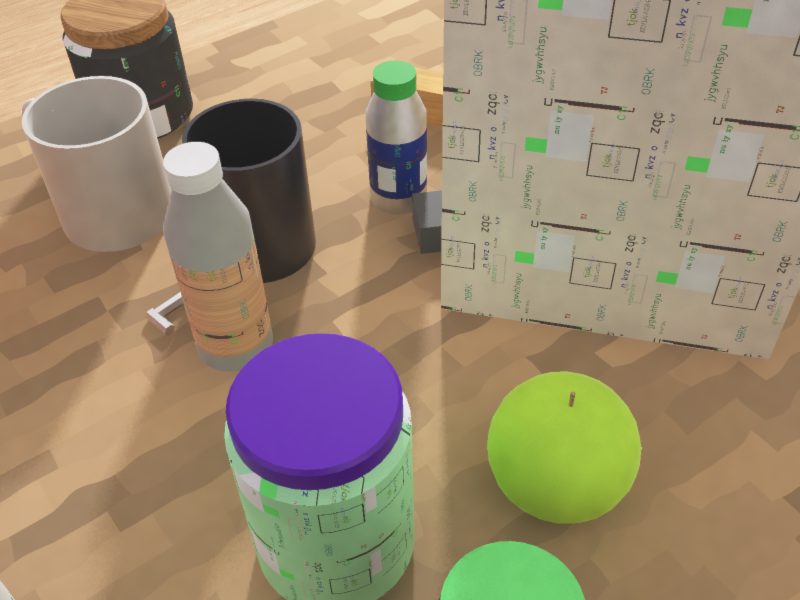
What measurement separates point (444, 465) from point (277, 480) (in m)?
0.17

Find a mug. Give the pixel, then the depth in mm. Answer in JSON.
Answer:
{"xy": [105, 174], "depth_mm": 623}

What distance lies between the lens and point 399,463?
1.348ft

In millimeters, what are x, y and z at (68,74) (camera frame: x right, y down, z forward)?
(-861, -586, 2368)

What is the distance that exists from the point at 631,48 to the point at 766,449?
0.25m

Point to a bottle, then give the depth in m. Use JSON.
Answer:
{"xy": [214, 259], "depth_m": 0.519}

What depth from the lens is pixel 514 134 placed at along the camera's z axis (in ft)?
1.66

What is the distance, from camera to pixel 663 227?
528 millimetres

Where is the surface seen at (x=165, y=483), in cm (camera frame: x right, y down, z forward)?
(-13.8, 10.8, 53.5)

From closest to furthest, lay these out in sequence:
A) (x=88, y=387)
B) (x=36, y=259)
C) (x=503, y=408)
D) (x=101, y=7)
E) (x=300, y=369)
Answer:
1. (x=300, y=369)
2. (x=503, y=408)
3. (x=88, y=387)
4. (x=36, y=259)
5. (x=101, y=7)

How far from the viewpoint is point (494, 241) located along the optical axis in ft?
1.86

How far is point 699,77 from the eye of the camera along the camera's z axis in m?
0.46

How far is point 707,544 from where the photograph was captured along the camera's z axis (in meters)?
0.50

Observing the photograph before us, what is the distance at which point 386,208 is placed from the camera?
2.265 feet

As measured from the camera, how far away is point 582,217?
0.54 m

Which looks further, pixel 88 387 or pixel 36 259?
pixel 36 259

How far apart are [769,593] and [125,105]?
1.744 ft

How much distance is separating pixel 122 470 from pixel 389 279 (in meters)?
0.22
